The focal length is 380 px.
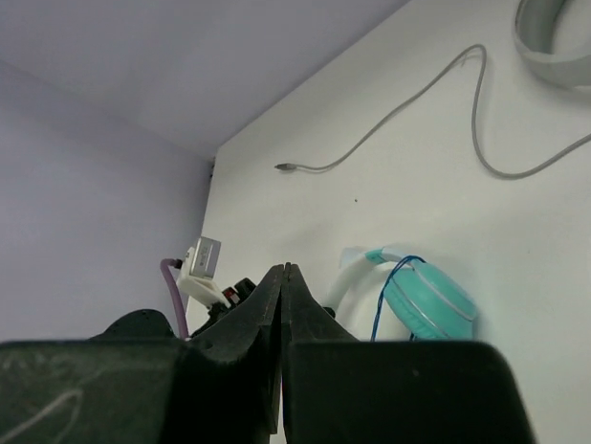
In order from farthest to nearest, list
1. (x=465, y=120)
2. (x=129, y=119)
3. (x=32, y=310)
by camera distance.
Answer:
(x=129, y=119) > (x=32, y=310) > (x=465, y=120)

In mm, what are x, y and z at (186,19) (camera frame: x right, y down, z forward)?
(-193, -357, 667)

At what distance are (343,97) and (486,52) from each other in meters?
0.24

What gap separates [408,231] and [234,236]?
410 mm

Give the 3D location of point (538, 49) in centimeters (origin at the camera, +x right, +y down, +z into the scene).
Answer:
(24.1, -17.1, 37.0)

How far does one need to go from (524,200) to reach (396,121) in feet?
0.73

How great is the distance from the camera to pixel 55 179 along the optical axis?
0.78 m

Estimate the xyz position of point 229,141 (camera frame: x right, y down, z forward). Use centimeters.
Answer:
(-16.8, -20.5, 96.1)

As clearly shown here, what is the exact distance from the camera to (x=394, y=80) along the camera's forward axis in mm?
563

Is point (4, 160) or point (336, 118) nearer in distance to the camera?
point (336, 118)

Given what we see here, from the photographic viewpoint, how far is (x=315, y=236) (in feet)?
1.89

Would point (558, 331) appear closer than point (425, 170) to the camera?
Yes

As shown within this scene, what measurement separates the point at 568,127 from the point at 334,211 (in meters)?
0.30

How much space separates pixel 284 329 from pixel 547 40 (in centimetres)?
44.2

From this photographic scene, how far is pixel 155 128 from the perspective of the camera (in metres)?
0.94

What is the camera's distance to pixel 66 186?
79.4cm

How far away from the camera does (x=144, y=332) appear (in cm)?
29.4

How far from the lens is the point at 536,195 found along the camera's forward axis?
353mm

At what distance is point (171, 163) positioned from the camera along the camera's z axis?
979 mm

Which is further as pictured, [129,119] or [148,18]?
[129,119]

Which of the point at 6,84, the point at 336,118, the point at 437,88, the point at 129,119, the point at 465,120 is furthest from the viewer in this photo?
the point at 129,119

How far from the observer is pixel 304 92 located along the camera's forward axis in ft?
2.48

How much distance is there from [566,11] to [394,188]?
0.25 meters
